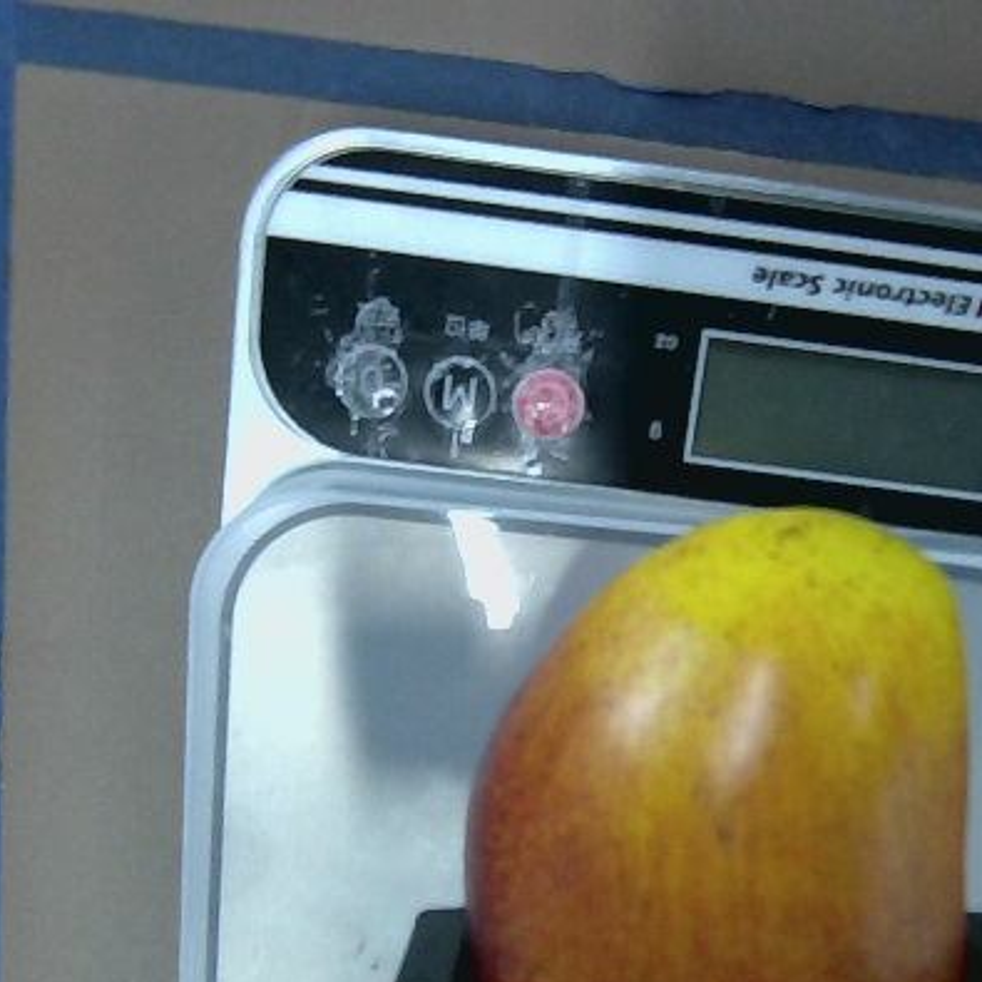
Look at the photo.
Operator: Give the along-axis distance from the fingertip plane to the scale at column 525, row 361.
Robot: The approach-axis offset between the TCP and the scale is 50 millimetres.
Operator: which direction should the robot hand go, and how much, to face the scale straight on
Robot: In the plane perpendicular to the gripper's axis, the tool must move to align with the scale by 27 millimetres left and 69 millimetres up.
